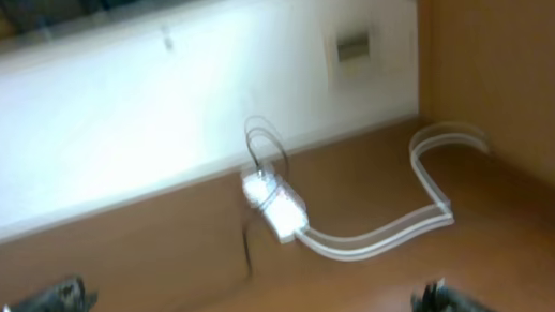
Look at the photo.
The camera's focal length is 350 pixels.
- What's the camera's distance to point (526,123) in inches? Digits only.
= 25.9
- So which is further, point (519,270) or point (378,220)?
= point (378,220)
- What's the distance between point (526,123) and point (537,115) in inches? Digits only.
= 1.1
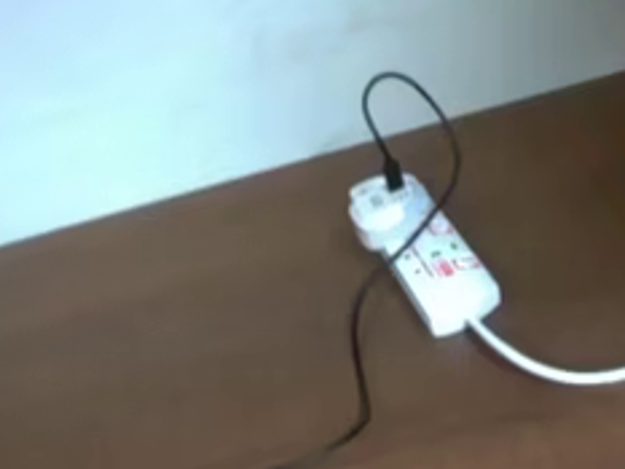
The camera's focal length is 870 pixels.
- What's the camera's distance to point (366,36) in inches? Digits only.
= 34.4
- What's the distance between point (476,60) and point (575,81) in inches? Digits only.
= 4.8
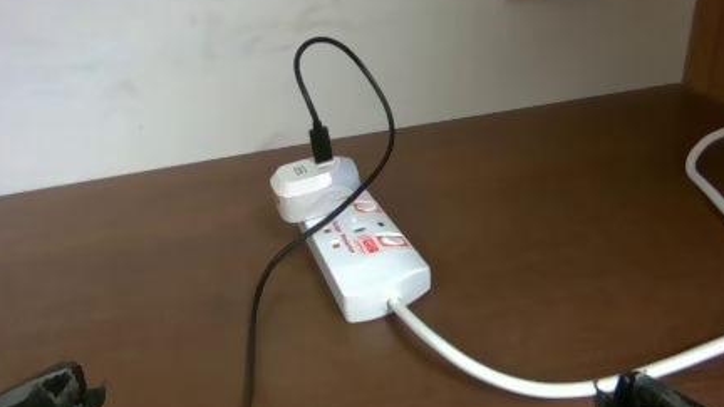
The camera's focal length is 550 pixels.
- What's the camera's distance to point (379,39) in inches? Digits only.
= 23.1
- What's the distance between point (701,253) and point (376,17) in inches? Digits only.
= 14.8
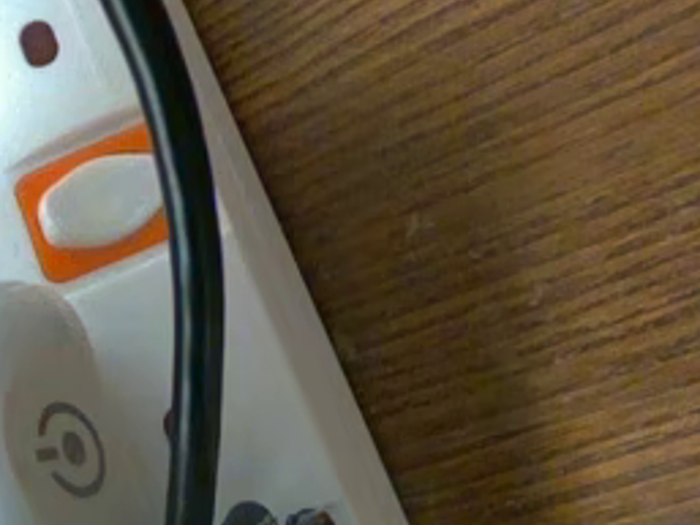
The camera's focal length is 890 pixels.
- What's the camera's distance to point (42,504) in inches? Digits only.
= 3.2
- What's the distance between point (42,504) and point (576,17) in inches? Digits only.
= 3.5
